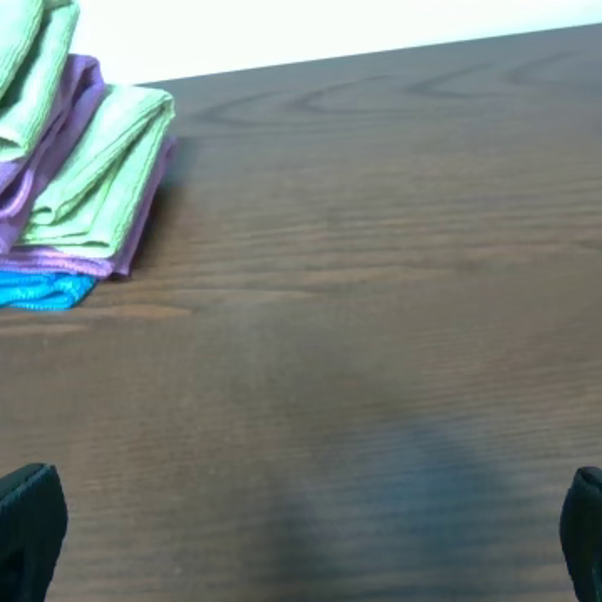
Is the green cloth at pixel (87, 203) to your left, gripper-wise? yes
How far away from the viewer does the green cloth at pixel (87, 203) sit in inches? ~12.5 inches
